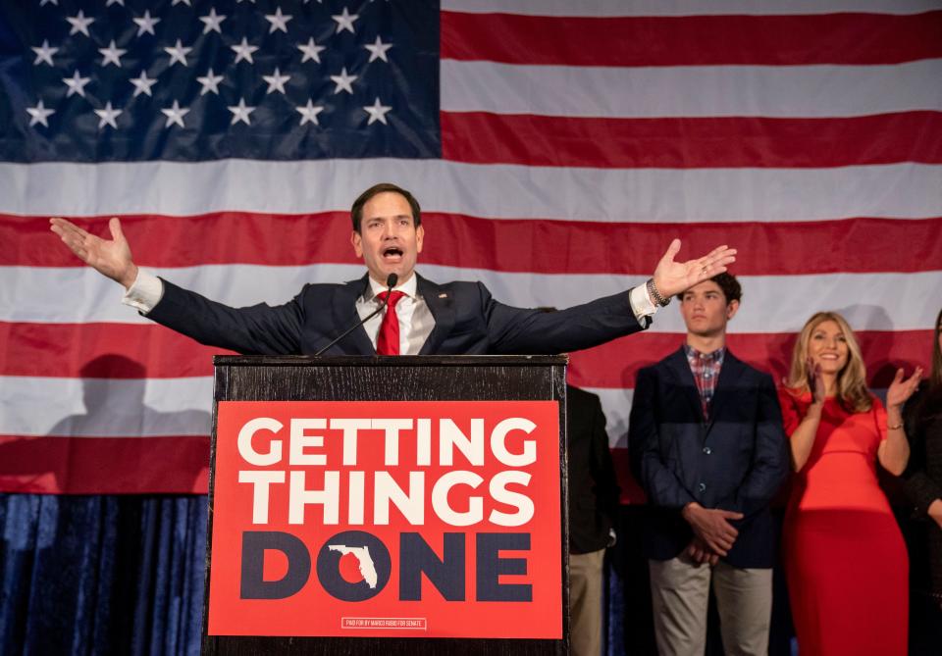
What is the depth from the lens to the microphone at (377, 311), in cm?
187.4
